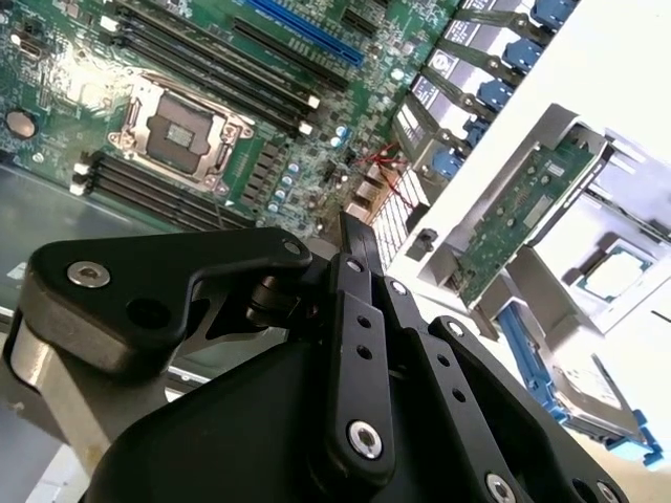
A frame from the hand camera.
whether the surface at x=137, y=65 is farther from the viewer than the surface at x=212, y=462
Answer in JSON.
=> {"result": true}
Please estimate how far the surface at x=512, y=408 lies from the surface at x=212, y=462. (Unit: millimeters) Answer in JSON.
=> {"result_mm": 69}
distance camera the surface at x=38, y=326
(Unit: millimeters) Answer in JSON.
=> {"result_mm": 65}
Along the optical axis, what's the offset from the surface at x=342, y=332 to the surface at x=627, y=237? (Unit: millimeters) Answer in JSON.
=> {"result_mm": 315}
